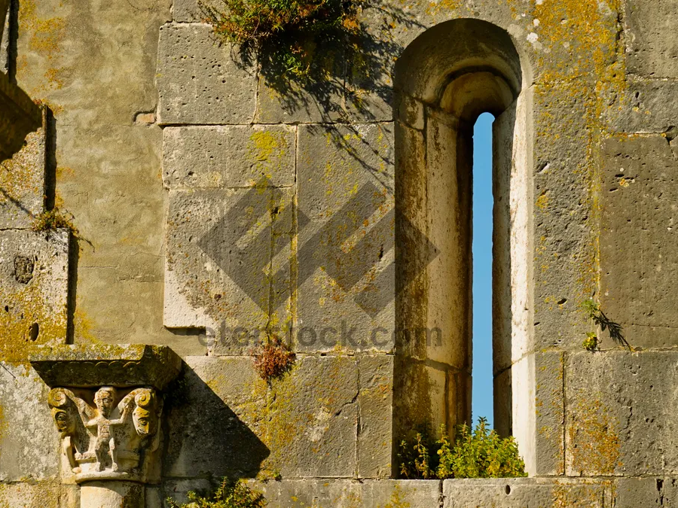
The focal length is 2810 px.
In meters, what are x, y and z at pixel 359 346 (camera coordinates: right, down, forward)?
(0.12, 0.54, 16.35)

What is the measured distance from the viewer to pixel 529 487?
15563mm

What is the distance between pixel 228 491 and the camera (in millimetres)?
16042

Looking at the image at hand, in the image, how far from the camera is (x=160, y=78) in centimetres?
1723

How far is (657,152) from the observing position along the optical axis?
16.3 meters

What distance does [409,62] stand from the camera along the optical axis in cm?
1730

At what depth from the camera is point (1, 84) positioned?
10186 mm

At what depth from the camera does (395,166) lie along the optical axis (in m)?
16.9

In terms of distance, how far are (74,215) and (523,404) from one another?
3.05m

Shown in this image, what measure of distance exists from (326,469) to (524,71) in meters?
2.78

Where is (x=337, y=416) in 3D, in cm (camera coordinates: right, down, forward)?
(-1, 94, 1617)

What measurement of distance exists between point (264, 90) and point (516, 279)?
1.91 metres

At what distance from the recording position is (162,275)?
17.0 m

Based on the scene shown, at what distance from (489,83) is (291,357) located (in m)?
2.64

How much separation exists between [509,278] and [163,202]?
7.14 feet

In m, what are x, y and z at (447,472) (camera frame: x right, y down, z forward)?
(0.62, 1.25, 16.00)

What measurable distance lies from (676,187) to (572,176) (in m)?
0.64

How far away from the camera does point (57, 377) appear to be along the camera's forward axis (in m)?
16.0
